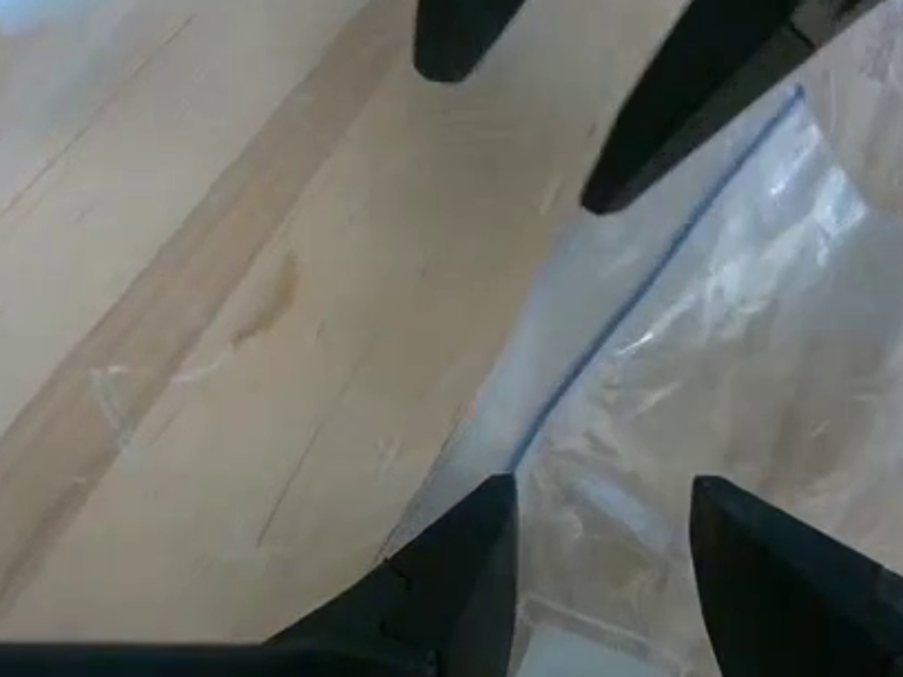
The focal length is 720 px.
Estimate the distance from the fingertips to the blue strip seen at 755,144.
9.3 cm

